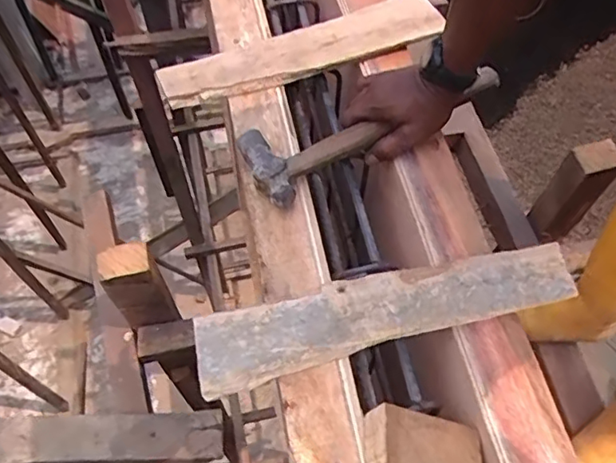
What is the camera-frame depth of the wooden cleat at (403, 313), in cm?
53.4
